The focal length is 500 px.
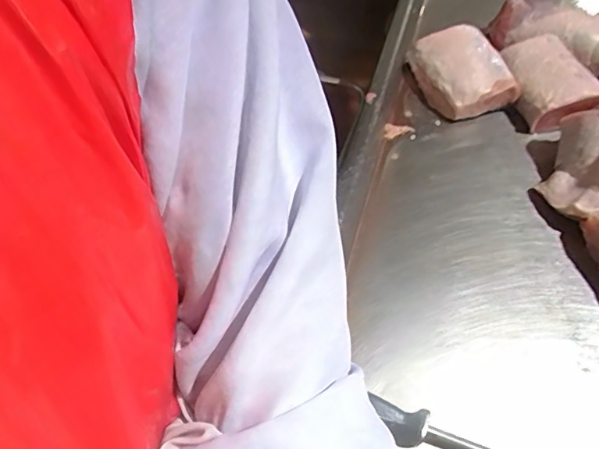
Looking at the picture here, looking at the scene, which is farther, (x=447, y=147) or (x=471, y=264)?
(x=447, y=147)

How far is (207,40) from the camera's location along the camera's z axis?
0.202 metres

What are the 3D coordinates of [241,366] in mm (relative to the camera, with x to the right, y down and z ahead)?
(-29, 72, 248)

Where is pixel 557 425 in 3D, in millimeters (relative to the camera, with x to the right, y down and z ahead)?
(278, 217, 519)

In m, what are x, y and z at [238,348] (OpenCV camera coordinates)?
(-0.031, 0.063, 0.248)

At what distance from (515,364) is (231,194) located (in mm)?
494

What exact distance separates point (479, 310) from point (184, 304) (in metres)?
0.459

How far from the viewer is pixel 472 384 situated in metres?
0.549

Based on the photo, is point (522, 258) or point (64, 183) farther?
point (522, 258)

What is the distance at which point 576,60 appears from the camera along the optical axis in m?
0.783

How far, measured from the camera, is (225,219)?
0.225 metres

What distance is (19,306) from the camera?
16.8 cm

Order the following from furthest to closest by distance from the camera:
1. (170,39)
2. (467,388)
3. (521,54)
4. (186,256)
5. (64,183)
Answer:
(521,54), (467,388), (186,256), (170,39), (64,183)

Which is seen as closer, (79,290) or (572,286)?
(79,290)

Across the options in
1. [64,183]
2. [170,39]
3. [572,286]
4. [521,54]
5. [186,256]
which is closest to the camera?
[64,183]

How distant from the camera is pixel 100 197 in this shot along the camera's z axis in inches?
7.01

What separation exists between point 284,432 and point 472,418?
1.167 feet

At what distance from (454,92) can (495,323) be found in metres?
0.352

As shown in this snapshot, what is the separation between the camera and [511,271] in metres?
0.647

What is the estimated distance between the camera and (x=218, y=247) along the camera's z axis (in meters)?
0.232

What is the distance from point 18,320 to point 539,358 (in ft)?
1.907

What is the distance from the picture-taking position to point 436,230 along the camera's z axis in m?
0.690

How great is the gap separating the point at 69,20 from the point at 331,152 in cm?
14.0
